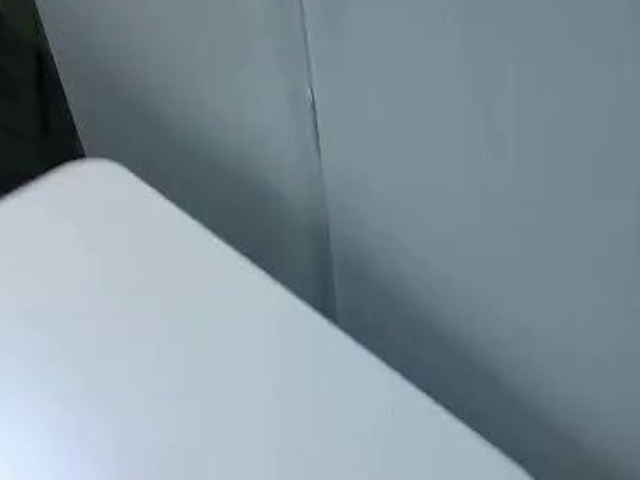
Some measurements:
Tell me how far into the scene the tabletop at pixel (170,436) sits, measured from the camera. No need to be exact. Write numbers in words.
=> Sixty-four centimetres
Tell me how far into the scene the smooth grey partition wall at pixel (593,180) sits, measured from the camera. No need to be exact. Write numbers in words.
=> Forty-seven centimetres
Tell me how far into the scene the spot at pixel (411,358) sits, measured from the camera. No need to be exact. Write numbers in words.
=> Seventy-two centimetres
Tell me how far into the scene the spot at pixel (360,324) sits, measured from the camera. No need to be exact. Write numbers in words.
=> Seventy-six centimetres
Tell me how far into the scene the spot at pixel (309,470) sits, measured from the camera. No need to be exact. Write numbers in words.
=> Sixty-one centimetres
